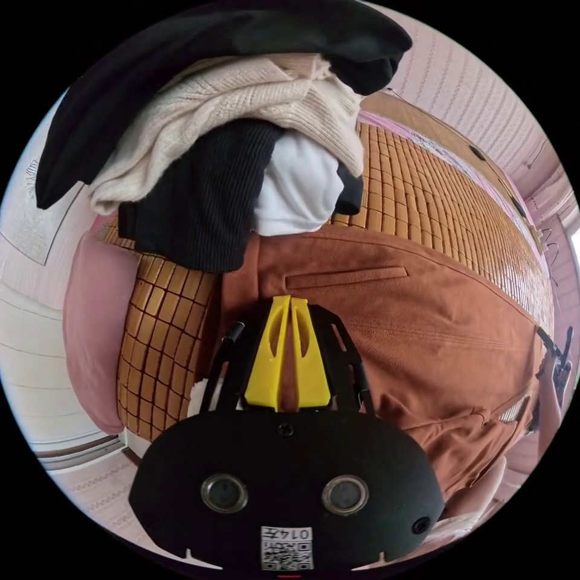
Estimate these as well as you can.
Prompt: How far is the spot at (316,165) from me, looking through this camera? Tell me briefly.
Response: It's roughly 3.7in from the lens.

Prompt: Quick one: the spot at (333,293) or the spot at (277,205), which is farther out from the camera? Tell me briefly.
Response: Looks like the spot at (333,293).

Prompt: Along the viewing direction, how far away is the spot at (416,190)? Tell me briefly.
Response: The camera is 10.0in from the spot at (416,190).

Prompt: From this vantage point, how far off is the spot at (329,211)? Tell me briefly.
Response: 4.8in from the camera.

